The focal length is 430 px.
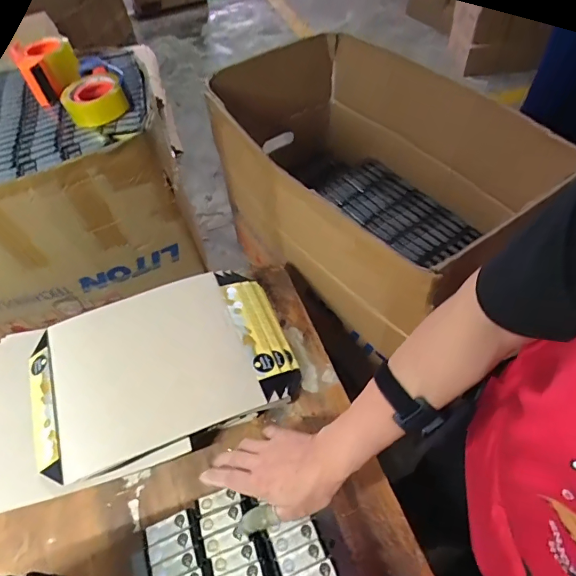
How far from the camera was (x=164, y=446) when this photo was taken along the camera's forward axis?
556 millimetres

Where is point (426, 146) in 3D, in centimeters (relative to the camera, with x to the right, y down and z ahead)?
(31.7, -32.2, 97.5)

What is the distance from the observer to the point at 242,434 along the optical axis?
1.962 ft

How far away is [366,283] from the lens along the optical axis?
62.7 centimetres

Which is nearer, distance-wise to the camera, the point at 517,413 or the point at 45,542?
the point at 517,413

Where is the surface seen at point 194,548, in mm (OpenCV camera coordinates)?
(-98, 276, 451)

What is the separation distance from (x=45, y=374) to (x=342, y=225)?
472 millimetres

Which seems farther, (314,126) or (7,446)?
(314,126)

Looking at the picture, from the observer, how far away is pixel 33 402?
0.588 m

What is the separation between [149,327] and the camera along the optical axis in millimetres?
640

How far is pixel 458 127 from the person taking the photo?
2.608ft

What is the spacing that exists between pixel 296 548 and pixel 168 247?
703 millimetres

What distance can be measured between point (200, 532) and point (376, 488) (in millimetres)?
225

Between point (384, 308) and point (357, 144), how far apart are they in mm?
639

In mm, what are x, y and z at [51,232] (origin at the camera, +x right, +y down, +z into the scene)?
(-441, -103, 795)

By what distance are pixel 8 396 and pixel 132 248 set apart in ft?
1.299

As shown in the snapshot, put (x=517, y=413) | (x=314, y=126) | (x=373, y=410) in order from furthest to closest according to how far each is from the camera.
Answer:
(x=314, y=126)
(x=373, y=410)
(x=517, y=413)

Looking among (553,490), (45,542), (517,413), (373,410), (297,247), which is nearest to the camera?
(553,490)

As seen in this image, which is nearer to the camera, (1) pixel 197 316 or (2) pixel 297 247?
(1) pixel 197 316

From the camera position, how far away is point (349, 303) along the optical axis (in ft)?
2.373

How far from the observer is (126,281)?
1001mm

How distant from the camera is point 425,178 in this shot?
41.62 inches

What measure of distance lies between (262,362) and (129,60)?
0.750 meters
